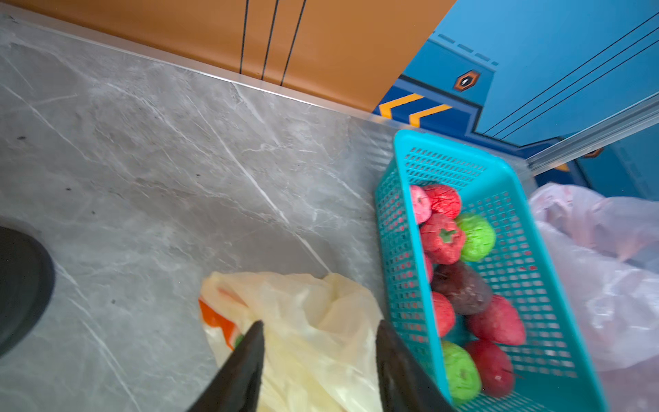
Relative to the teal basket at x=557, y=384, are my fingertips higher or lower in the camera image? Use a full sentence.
In the camera image, the fingertips appear higher than the teal basket at x=557, y=384.
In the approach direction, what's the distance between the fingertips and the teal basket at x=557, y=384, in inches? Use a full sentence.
Moving straight along its axis, the tool tip reaches the level of the teal basket at x=557, y=384 after 4.4 in.
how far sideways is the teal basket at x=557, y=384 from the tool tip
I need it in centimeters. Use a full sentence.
The left/right displacement of the teal basket at x=557, y=384 relative to the tool tip is 31.7 cm right.
